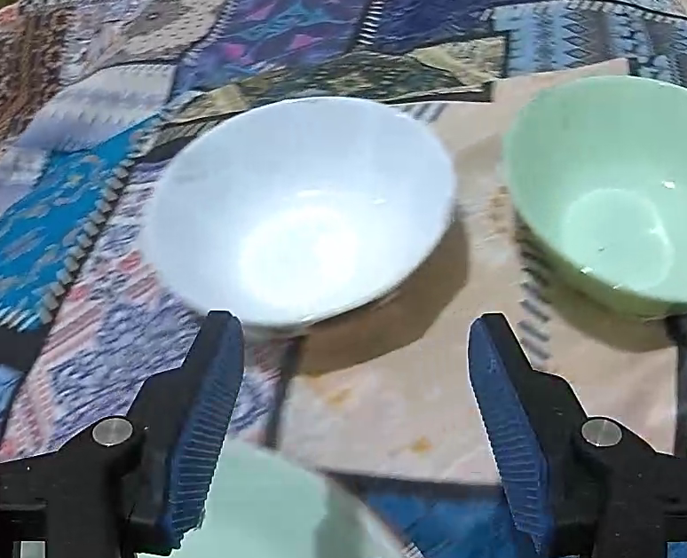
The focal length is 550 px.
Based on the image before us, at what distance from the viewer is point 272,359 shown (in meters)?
0.238

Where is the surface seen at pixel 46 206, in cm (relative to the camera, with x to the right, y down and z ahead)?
(-22.2, -4.8, 36.6)

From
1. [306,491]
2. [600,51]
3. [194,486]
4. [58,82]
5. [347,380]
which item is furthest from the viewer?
[58,82]

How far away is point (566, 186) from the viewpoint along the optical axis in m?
0.265

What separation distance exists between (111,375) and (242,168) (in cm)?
13.1

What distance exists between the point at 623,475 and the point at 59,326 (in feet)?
1.020

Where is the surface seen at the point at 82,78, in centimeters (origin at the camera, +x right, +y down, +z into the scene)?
(-31.8, -23.2, 57.8)

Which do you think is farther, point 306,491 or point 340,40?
point 340,40

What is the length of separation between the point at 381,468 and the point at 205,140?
7.31 inches

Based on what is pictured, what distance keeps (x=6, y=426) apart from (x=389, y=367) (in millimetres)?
219

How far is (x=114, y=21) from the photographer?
2.503 feet

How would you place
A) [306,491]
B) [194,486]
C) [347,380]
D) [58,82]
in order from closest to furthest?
[194,486] → [306,491] → [347,380] → [58,82]

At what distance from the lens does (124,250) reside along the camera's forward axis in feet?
1.063

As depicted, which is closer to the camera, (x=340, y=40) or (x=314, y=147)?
(x=314, y=147)

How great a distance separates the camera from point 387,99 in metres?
0.370

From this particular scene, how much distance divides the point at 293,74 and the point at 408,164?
0.221 meters

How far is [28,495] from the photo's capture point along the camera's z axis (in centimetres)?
6.8

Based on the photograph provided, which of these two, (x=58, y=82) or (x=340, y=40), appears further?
(x=58, y=82)

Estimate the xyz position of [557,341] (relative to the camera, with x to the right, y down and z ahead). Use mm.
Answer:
(90, 29, 221)

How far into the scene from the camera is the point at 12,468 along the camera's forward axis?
0.072m

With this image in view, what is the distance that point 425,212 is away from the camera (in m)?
0.235

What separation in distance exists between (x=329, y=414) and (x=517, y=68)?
0.305 metres

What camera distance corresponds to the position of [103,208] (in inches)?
13.82
